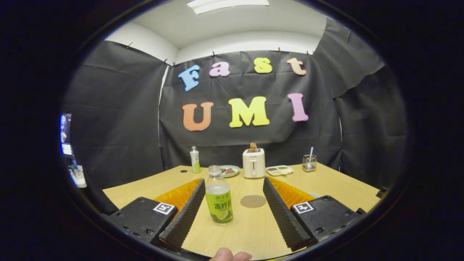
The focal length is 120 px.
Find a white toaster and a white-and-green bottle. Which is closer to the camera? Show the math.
White toaster: at (253, 158), depth ≈ 60.0 cm
White-and-green bottle: at (218, 189), depth ≈ 21.4 cm
Depths: 21.4 < 60.0
Closer: white-and-green bottle
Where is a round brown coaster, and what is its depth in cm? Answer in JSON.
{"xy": [253, 200], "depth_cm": 34.7}
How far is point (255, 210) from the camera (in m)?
0.284
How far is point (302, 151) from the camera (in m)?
0.860
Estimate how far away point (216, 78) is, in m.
1.006
